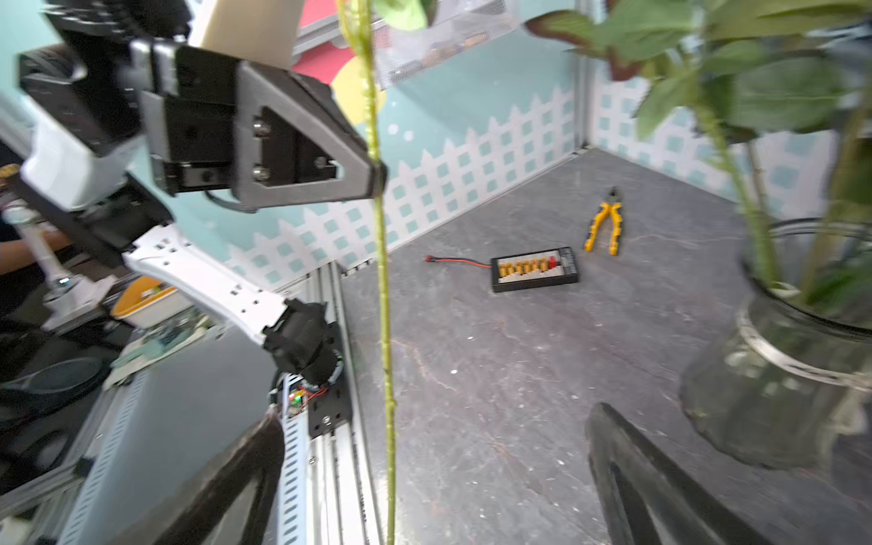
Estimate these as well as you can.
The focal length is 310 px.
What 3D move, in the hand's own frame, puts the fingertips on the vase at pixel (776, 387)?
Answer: 0.278 m right, 0.104 m down and 0.118 m forward
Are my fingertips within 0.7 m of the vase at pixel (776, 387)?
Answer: yes
